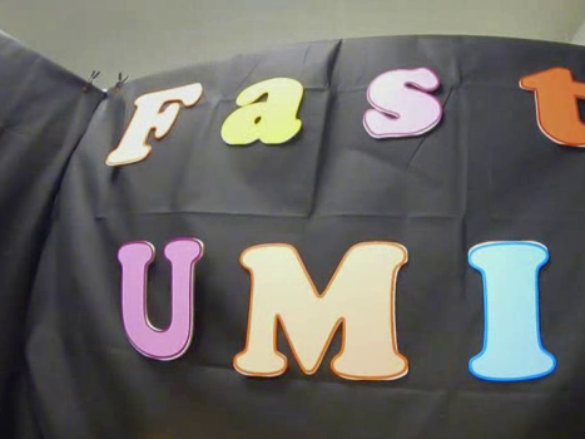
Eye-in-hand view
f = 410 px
viewer distance to the spot at (332, 366): 74.8cm
closest between the spot at (427, 284) and the spot at (202, 192): The spot at (427, 284)
extra depth of the spot at (149, 98) over the spot at (82, 320): 27.5cm
depth at the spot at (203, 137): 108.7cm
the spot at (197, 117) depth estimate: 113.7cm
